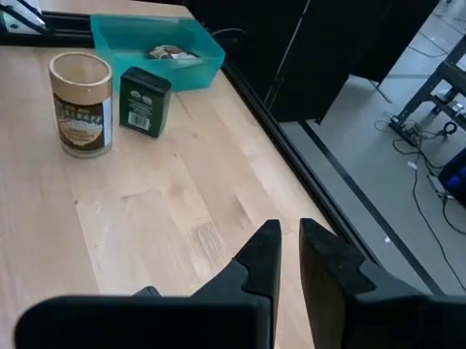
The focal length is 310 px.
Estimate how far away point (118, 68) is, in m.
0.439
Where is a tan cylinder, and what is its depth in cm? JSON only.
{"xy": [80, 72], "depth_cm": 33.4}
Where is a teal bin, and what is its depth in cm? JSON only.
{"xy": [127, 35], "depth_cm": 52.7}
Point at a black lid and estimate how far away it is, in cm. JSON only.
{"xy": [136, 74], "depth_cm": 38.8}
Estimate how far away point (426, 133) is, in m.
2.581
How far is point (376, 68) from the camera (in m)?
2.654
